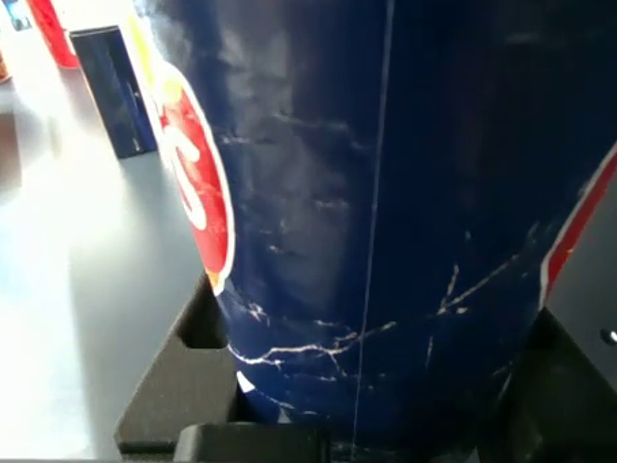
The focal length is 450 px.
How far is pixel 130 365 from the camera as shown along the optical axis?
0.25m

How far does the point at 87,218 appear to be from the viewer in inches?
14.01

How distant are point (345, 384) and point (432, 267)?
0.03m

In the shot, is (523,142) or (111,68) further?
(111,68)

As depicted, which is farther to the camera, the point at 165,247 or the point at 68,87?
the point at 68,87

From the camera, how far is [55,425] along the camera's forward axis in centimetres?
23.1

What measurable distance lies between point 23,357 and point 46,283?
5.9 cm

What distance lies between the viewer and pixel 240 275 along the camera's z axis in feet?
0.21

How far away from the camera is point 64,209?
1.198 feet

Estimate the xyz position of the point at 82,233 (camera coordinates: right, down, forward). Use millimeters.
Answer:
(-170, 2, 343)

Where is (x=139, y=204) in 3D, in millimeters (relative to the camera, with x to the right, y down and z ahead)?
(-135, -21, 364)

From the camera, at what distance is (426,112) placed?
44 millimetres

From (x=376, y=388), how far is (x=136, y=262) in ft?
0.92

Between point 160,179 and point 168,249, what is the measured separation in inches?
3.62

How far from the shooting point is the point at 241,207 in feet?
0.19

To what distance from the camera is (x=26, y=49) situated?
1.845 ft

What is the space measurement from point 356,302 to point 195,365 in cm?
3.8

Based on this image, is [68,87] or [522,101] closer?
[522,101]

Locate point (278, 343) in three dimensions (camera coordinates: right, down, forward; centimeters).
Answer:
(-0.4, 1.7, 6.9)

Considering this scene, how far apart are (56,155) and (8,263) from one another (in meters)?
0.13

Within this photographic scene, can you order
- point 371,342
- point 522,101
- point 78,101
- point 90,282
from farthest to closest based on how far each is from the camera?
point 78,101 > point 90,282 > point 371,342 > point 522,101

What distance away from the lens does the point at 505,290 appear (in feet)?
0.20

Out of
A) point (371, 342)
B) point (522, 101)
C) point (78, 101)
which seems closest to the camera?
point (522, 101)
